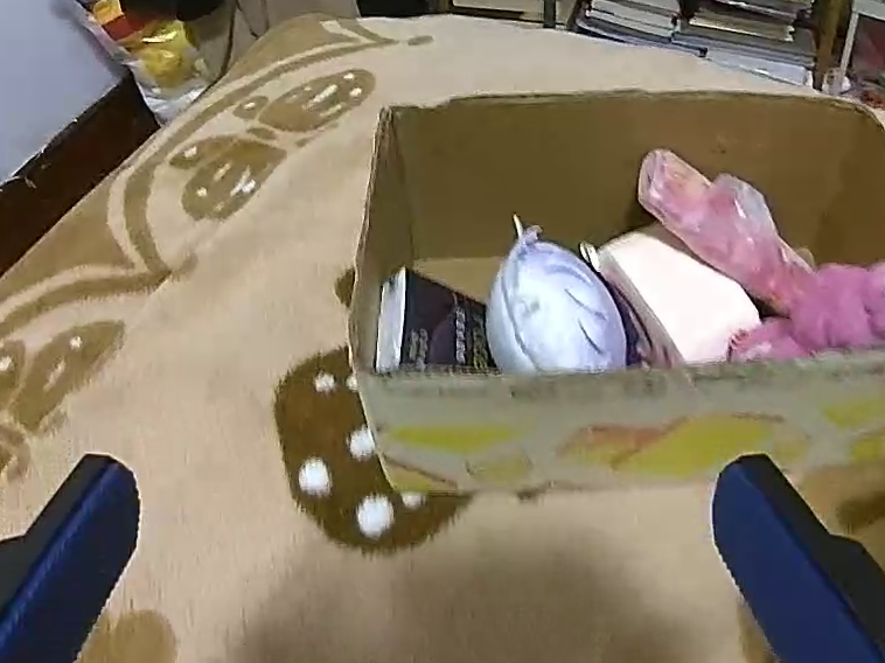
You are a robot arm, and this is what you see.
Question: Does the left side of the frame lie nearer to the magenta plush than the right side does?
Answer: No

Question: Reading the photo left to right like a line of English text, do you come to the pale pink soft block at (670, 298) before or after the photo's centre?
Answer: After

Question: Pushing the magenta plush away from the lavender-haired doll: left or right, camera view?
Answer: Right

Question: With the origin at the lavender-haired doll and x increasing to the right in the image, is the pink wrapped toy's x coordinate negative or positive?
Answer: Positive

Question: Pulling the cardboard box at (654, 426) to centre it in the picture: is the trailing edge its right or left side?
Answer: Right

